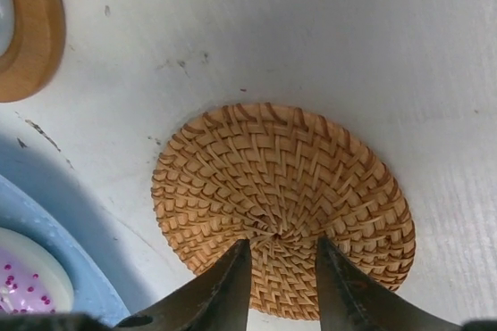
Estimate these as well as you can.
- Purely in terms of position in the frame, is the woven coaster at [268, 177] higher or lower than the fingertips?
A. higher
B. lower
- A
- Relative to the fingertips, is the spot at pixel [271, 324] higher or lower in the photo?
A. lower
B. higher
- A
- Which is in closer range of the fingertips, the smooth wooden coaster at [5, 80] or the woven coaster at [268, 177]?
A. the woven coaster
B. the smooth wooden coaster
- A
